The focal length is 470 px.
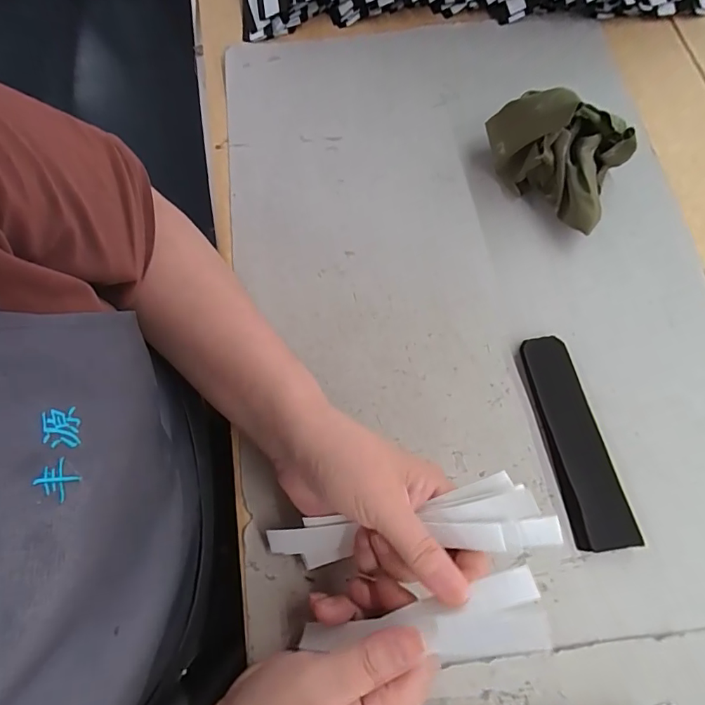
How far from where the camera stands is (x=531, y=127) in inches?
14.10

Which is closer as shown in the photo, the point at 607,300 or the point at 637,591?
the point at 637,591

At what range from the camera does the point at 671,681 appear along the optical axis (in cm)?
30.4

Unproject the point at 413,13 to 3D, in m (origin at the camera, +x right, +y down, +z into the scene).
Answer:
(0.062, -0.345, 0.459)

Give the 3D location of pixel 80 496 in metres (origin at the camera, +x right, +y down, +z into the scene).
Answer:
(-0.117, 0.061, 0.198)

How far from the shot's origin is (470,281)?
380 mm

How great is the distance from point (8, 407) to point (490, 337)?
0.304 meters

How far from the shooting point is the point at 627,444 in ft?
1.126

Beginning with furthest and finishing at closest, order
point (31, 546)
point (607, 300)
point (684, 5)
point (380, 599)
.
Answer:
point (684, 5)
point (607, 300)
point (380, 599)
point (31, 546)

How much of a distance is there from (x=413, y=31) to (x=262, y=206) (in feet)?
0.819

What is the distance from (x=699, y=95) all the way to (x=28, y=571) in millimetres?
609

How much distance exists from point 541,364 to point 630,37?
359mm

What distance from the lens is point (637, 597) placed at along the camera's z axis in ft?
1.041

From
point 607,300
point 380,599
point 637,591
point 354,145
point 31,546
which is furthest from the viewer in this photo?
point 354,145

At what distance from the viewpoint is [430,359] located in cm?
35.5

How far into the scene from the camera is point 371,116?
0.422m

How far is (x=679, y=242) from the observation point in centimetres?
38.8

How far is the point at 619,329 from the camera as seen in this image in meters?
0.368

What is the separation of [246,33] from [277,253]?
24.7 centimetres

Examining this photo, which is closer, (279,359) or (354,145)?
(279,359)

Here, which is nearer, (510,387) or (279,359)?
(279,359)

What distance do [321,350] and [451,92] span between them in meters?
0.279

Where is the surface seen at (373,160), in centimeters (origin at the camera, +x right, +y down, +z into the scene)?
(1.8, -17.3, 41.1)
